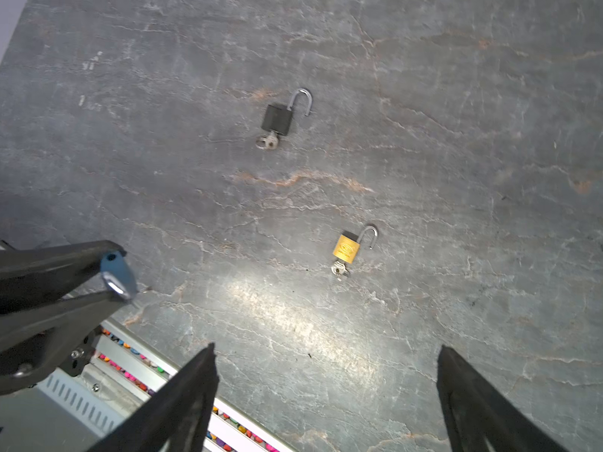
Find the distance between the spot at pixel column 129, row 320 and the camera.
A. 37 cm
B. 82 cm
A
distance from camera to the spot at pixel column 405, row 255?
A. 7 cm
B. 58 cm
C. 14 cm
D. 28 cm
D
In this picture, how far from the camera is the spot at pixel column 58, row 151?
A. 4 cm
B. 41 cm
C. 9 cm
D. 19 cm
B
